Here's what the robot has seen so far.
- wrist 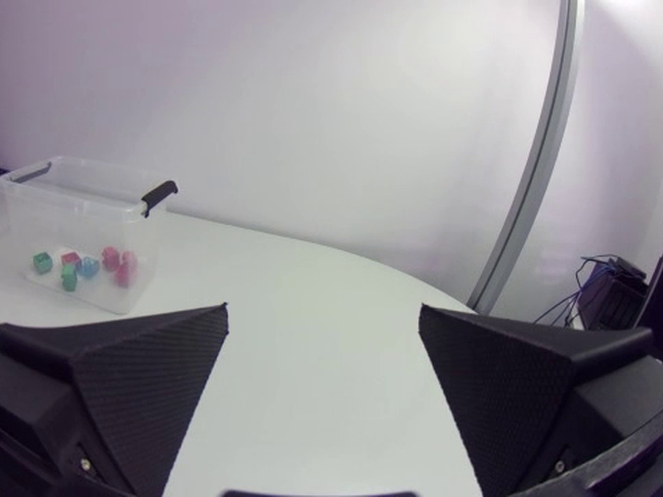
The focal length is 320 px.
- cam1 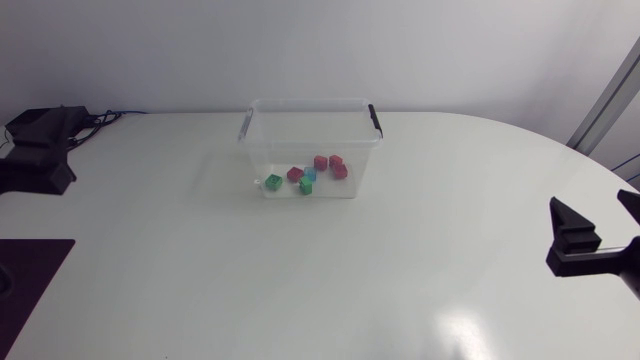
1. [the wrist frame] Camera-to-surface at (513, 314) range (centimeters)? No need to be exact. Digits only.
109
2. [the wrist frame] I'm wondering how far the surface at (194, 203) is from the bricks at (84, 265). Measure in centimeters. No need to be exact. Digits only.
47
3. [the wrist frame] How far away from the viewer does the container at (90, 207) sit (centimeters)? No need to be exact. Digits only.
29
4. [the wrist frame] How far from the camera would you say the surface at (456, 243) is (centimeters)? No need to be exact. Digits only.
92
